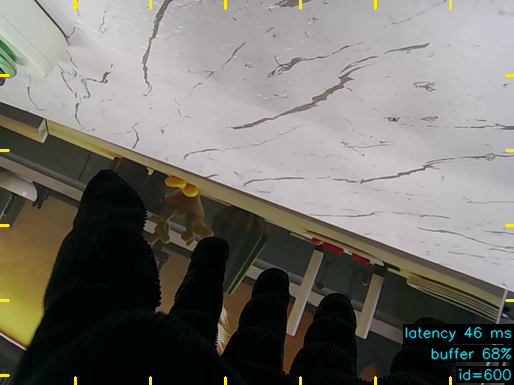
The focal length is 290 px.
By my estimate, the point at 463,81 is 12.1 centimetres from the camera.
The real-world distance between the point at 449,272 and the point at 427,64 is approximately 62.6 centimetres.
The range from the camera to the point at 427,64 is 12.1 centimetres.
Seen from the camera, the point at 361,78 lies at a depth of 14.1 centimetres.
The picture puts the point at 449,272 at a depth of 60.6 centimetres.
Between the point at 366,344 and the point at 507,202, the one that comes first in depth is the point at 507,202.
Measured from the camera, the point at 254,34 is 14.5 centimetres away.
